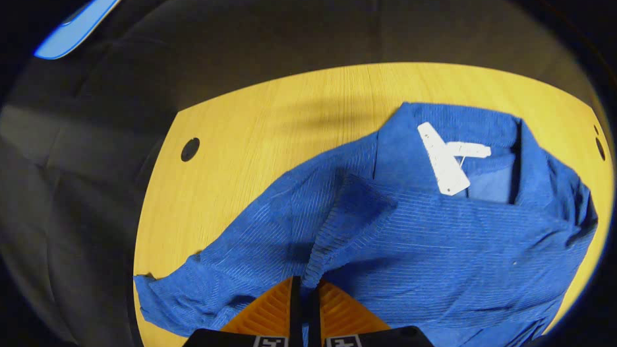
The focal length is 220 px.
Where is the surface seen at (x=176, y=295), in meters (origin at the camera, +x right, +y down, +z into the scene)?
(-0.212, 0.222, 0.237)

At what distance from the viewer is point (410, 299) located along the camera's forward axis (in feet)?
0.447

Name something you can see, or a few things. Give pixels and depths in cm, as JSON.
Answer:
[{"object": "sleeve", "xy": [239, 257], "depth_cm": 21.3}, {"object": "yellow wooden table", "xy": [239, 165], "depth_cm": 28.9}, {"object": "blue ribbed cloth shirt", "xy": [397, 237], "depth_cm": 16.1}]

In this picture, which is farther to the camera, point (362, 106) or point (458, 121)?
point (362, 106)

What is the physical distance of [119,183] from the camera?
0.457 meters

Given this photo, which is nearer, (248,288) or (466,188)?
(466,188)

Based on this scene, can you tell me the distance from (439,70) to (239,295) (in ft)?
1.436

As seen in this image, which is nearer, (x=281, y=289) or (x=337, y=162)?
(x=281, y=289)

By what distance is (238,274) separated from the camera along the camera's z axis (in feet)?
0.660

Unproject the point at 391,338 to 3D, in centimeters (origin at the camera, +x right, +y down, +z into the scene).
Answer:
(3.4, 7.0, 5.2)

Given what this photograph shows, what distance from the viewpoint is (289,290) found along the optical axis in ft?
0.366

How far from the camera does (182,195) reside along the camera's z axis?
1.041ft

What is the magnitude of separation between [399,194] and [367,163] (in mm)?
52

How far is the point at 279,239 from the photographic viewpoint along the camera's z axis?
0.674ft

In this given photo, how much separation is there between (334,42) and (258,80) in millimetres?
166

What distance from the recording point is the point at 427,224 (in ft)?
0.521

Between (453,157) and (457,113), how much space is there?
6.4 centimetres

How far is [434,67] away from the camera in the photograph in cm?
24.0
